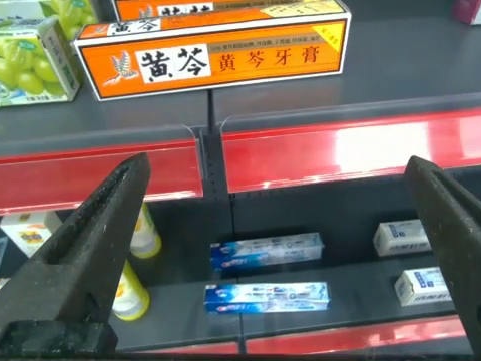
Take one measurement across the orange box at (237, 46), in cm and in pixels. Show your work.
Physical size ≈ 18.8 cm
Endpoints: (83, 64), (346, 35)
Size in pixels = sqrt((346 - 83)^2 + (64 - 35)^2) = 265 px
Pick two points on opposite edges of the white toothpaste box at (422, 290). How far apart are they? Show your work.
Physical size ≈ 5.6 cm
Endpoints: (419, 269), (424, 303)
Size in pixels = sqrt((424 - 419)^2 + (303 - 269)^2) = 34 px
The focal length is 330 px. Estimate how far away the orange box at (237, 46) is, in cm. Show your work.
Depth = focal length * physical size / size in pixels = 330 * 18.8 / 265 = 23.4 cm
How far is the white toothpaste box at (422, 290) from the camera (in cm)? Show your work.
Depth = focal length * physical size / size in pixels = 330 * 5.6 / 34 = 54.4 cm
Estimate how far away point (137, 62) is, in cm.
23.0
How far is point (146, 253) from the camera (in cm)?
63.7
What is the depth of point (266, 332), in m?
0.542
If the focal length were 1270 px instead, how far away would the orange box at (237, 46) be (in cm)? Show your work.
Depth = focal length * physical size / size in pixels = 1270 * 18.8 / 265 = 90.1 cm
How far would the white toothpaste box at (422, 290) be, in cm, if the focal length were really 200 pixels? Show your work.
Depth = focal length * physical size / size in pixels = 200 * 5.6 / 34 = 32.9 cm
